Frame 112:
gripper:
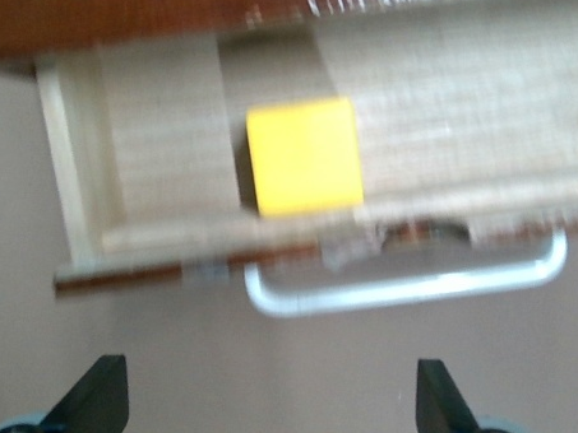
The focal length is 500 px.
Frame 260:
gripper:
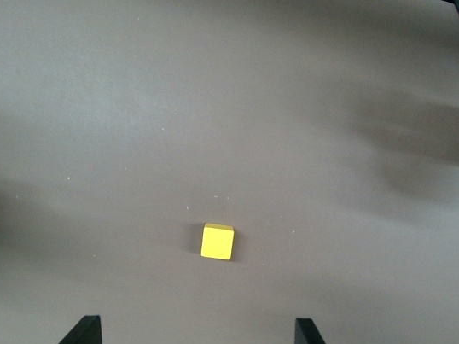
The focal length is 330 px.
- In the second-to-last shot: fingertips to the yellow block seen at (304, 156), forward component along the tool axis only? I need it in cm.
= 7
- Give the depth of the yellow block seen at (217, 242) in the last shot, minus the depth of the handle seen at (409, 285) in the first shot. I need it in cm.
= 28
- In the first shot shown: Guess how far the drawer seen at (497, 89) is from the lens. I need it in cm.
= 27
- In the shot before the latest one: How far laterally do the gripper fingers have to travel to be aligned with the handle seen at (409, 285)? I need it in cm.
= right 6
